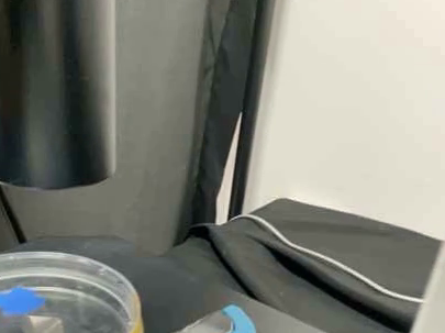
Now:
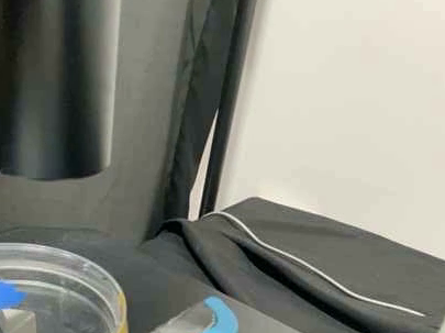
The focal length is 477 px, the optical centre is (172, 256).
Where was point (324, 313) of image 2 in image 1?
[357, 312]
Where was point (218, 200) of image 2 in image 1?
[245, 203]
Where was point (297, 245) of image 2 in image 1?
[327, 244]
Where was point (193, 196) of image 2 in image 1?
[221, 200]
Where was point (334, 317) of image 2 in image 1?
[367, 315]
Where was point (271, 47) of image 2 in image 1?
[293, 47]
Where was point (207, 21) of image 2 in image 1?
[226, 26]
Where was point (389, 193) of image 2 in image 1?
[422, 187]
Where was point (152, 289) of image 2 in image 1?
[169, 291]
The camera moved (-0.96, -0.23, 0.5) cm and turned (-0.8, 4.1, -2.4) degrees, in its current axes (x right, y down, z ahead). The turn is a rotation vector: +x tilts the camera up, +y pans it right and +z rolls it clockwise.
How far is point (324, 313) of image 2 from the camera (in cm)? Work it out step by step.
Match in image 1: (357, 312)
Lens distortion: small
Without the rotation = (357, 312) rotated by (0.8, -4.1, 2.4) degrees = (316, 311)
Disparity in x = 316 − 324 = -8 px, too small to triangulate
Estimated depth ≈ 58.7 cm
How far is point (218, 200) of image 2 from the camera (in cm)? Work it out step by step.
Match in image 1: (245, 203)
Lens distortion: small
Without the rotation = (245, 203) rotated by (0.8, -4.1, 2.4) degrees = (213, 199)
Disparity in x = 213 − 218 = -5 px, too small to triangulate
Estimated depth ≈ 100.2 cm
